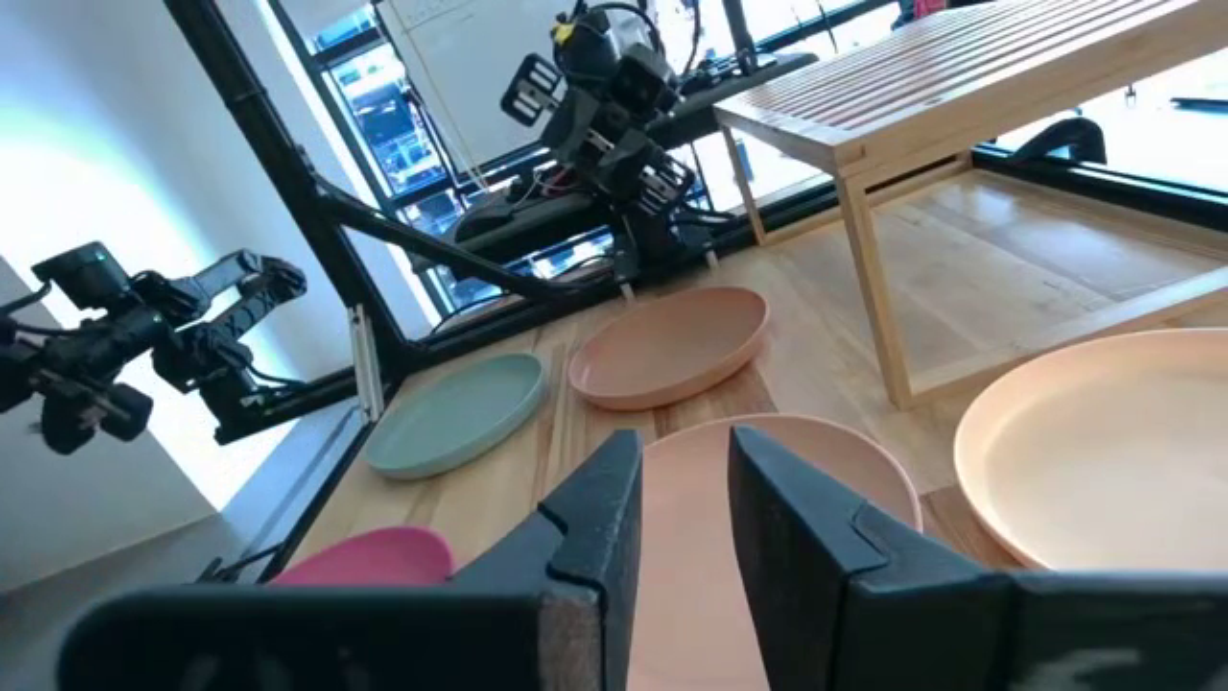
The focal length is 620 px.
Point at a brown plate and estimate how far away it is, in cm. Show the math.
Pixel: (672, 348)
Edges: (573, 385), (767, 312)
Size in the image = √((767 − 573)² + (385 − 312)²) = 207 px
Physical size ≈ 18.5 cm
Depth = focal length × physical size ÷ size in the image = 620 × 18.5 ÷ 207 = 55.4 cm
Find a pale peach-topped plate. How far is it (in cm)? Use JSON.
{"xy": [1094, 432], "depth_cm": 30.9}
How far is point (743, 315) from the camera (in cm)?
56.7
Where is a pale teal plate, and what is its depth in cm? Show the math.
Pixel: (463, 415)
Edges: (373, 467), (544, 371)
Size in the image = √((544 − 373)² + (467 − 371)²) = 196 px
Physical size ≈ 18.2 cm
Depth = focal length × physical size ÷ size in the image = 620 × 18.2 ÷ 196 = 57.6 cm
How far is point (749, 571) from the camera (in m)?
0.09
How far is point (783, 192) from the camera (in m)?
0.78
